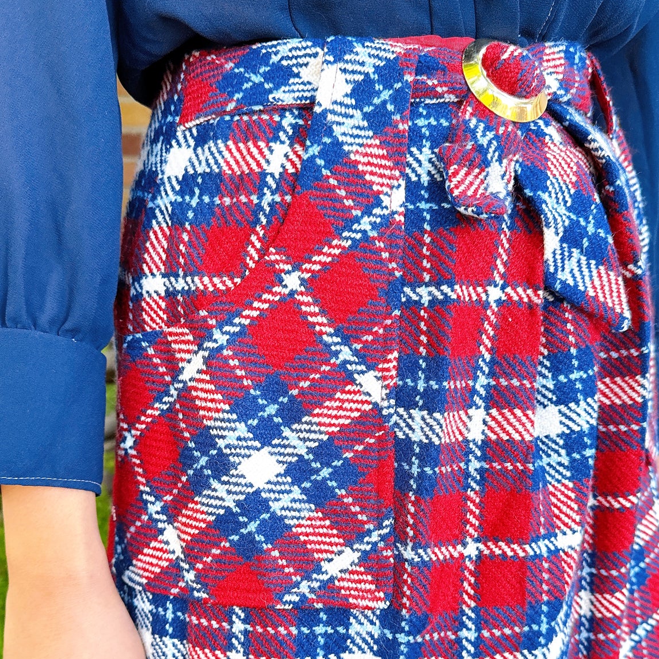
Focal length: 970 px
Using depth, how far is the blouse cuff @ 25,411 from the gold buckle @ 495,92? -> 279 mm
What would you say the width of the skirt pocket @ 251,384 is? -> 127 mm
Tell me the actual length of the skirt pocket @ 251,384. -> 235 mm
